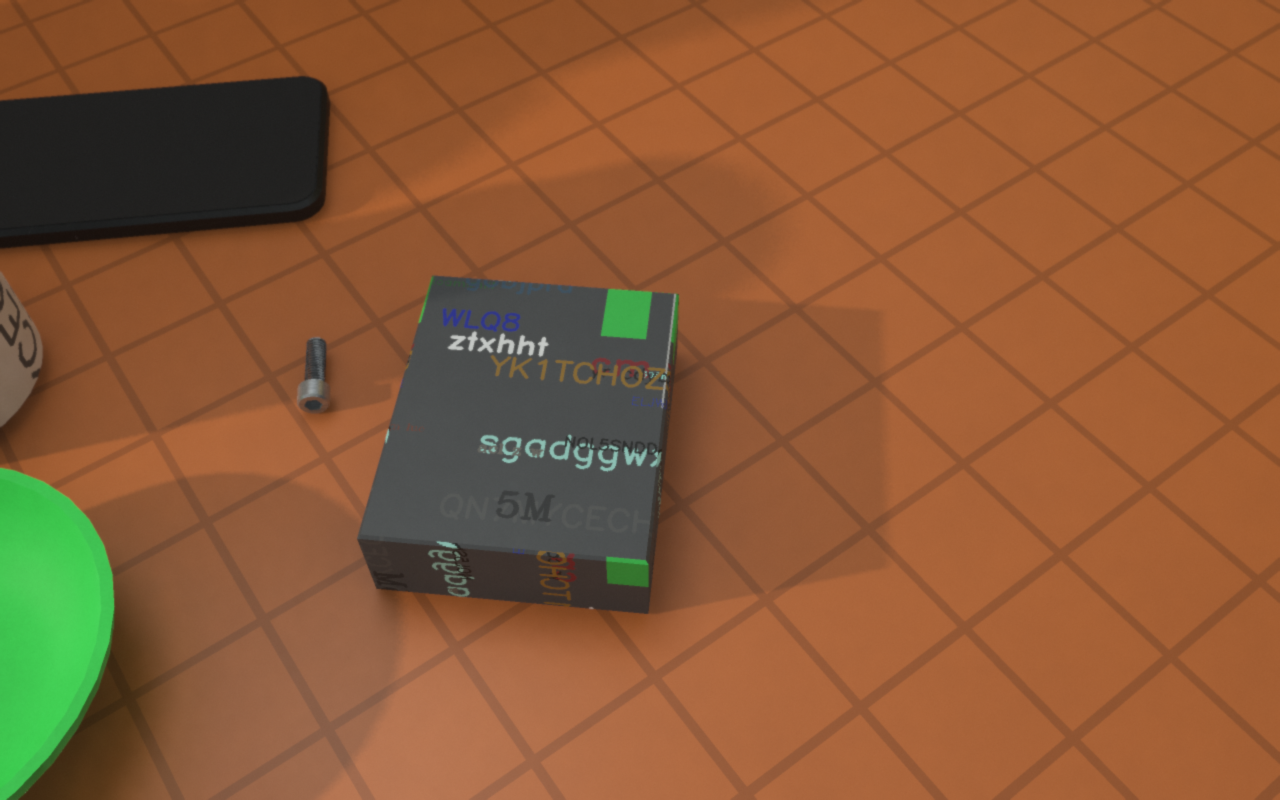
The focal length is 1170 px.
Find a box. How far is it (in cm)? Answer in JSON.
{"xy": [527, 446], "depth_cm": 30.1}
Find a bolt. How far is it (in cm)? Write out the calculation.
Pixel: (314, 379)
Opposite edges: (314, 337), (314, 413)
Size in the image = 413 − 337 = 76 px
Real size ≈ 2.4 cm
Distance = focal length × real size / size in the image = 1170 × 2.4 / 76 = 36.9 cm
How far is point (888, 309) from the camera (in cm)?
36.5
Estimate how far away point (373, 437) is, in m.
0.336
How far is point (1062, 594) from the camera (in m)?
0.305
